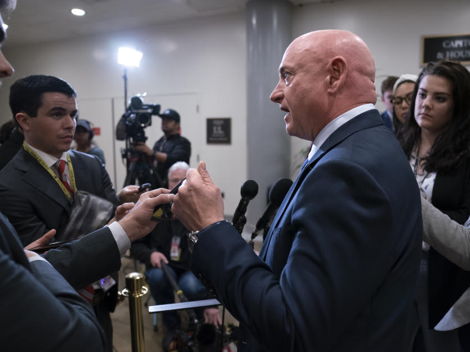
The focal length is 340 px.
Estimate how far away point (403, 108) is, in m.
2.178
